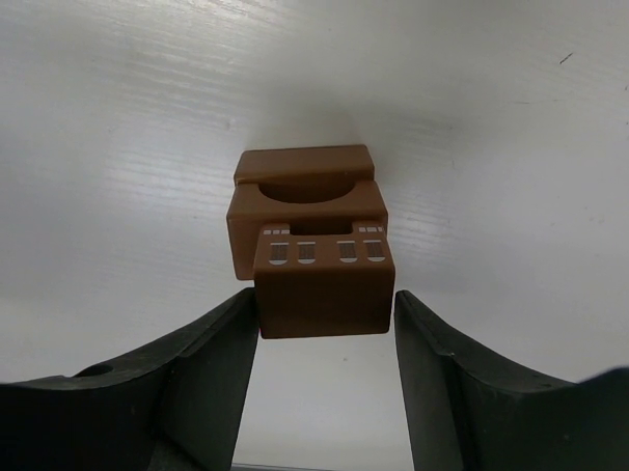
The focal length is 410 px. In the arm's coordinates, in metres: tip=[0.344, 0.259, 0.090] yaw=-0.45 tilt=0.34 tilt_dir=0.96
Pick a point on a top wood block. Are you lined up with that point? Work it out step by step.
Top wood block: at (324, 280)
Where the gripper would land: (325, 298)
Gap right in the image ≈ 0.000 m
Gap up in the image ≈ 0.017 m
Image right, in the arm's axes = (cos(yaw), sin(yaw)) = (cos(-0.45), sin(-0.45)) = (0.900, -0.435)
Image up, in the arm's axes = (-sin(yaw), cos(yaw)) = (0.435, 0.900)
Move = gap right · image right + gap up · image up = 0.000 · (0.900, -0.435) + 0.017 · (0.435, 0.900) = (0.007, 0.015) m
New position = tip + move = (0.344, 0.259) + (0.007, 0.015) = (0.351, 0.274) m
Length of the move = √(0.007² + 0.015²) = 0.017 m
Lined up (within 0.02 m)? 0.017 < 0.02, so yes
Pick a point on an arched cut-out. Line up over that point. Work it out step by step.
Arched cut-out: at (307, 191)
Where the gripper would land: (325, 298)
Gap right in the image ≈ -0.006 m
Gap up in the image ≈ 0.025 m
Image right, in the arm's axes = (cos(yaw), sin(yaw)) = (cos(-0.45), sin(-0.45)) = (0.900, -0.435)
Image up, in the arm's axes = (-sin(yaw), cos(yaw)) = (0.435, 0.900)
Move = gap right · image right + gap up · image up = -0.006 · (0.900, -0.435) + 0.025 · (0.435, 0.900) = (0.005, 0.025) m
New position = tip + move = (0.344, 0.259) + (0.005, 0.025) = (0.349, 0.284) m
Length of the move = √(0.005² + 0.025²) = 0.025 m
Lined up already (within 0.02 m)? 0.025 ≥ 0.02, so no
